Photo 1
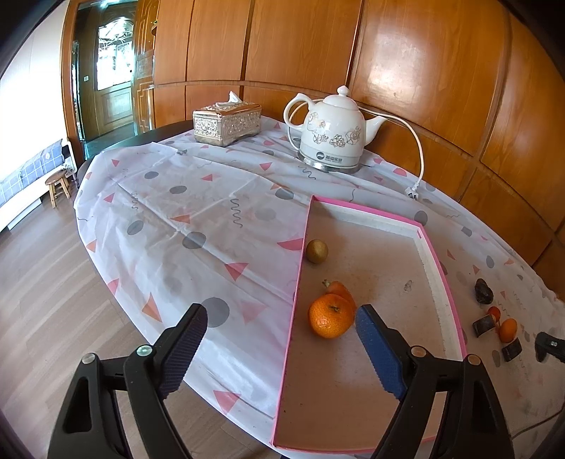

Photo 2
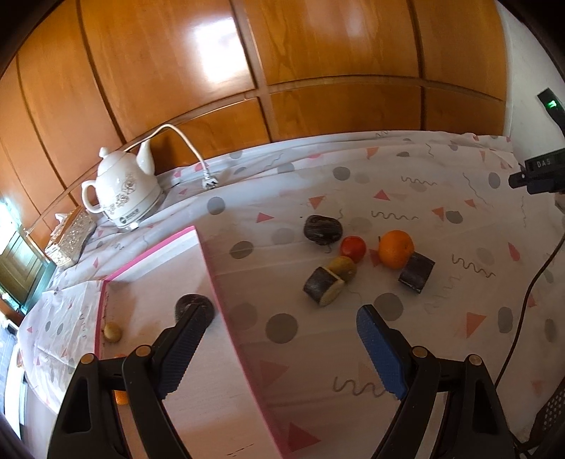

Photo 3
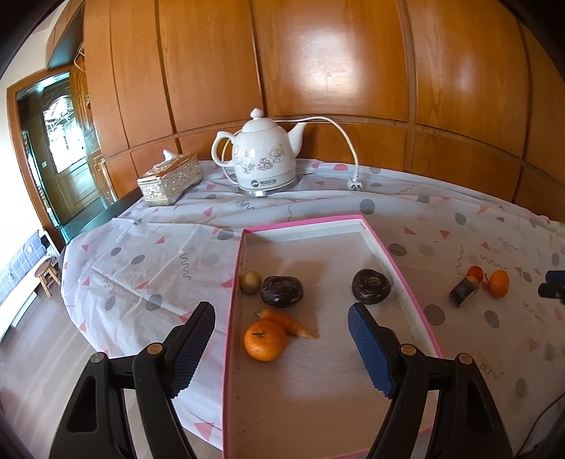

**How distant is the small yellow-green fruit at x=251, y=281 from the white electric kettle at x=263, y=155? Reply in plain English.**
Just about 29.5 cm.

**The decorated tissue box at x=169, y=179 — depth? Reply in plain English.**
About 50.5 cm from the camera.

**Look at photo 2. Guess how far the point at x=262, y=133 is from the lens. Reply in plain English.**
I'd estimate 44.2 cm.

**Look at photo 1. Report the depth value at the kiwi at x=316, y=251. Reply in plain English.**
23.3 cm, roughly.

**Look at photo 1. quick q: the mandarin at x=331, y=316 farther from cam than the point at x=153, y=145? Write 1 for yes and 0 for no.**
0

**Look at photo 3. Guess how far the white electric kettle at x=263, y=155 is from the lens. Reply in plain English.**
I'd estimate 42.9 cm.

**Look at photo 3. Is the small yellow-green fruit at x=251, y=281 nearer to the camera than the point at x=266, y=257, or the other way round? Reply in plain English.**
The small yellow-green fruit at x=251, y=281, I think.

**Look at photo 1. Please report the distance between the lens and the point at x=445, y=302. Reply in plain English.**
Roughly 19.9 cm from the viewpoint.

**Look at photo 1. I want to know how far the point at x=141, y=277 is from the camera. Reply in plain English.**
I'd estimate 21.3 cm.

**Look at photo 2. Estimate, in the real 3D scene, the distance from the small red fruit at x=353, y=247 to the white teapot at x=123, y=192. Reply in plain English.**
Approximately 43.7 cm.

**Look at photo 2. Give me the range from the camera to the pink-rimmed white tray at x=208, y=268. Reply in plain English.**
Somewhere near 22.8 cm.

